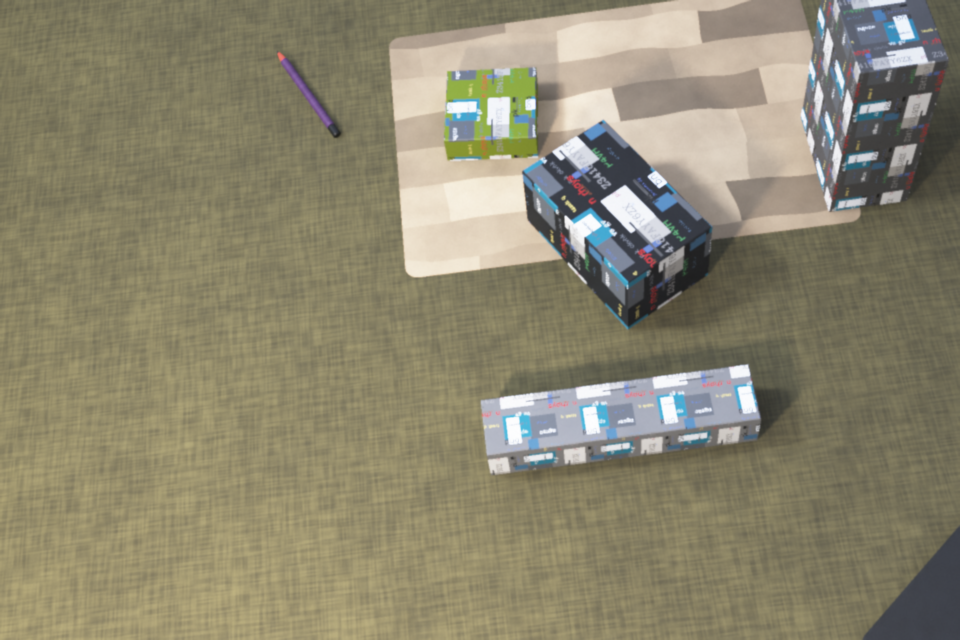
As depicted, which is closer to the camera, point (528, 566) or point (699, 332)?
point (528, 566)

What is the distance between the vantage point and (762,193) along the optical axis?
1090 mm

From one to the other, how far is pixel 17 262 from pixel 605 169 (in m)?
0.489

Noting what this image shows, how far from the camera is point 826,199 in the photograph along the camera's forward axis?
107.7cm

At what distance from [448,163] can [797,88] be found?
29.8 centimetres

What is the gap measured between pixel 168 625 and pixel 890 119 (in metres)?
0.625

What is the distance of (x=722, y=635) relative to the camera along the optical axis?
91.4 centimetres

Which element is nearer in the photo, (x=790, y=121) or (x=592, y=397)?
(x=592, y=397)

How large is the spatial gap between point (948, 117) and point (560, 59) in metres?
0.325

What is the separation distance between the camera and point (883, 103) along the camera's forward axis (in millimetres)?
964

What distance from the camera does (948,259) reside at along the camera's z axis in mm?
1044

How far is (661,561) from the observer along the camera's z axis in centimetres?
94.4

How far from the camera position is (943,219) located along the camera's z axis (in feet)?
3.485

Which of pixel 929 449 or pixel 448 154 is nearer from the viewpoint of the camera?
pixel 929 449

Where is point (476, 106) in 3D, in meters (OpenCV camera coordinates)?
(-0.003, -0.176, 1.127)

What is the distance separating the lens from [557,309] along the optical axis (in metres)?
1.054

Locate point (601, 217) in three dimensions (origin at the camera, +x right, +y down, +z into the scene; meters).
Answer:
(0.090, -0.076, 1.011)

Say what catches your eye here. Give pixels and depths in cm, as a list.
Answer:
- pen (309, 96): 117.7 cm
